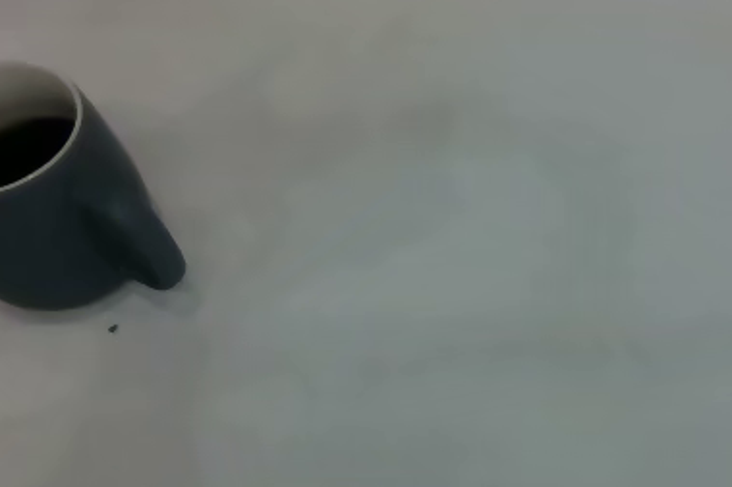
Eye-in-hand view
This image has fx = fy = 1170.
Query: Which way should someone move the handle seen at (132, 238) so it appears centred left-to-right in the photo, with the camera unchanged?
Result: right
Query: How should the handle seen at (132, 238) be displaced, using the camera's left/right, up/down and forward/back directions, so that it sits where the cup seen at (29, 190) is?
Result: 0.029 metres to the left, 0.014 metres up, 0.031 metres back
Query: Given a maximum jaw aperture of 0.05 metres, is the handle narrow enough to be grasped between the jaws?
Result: yep
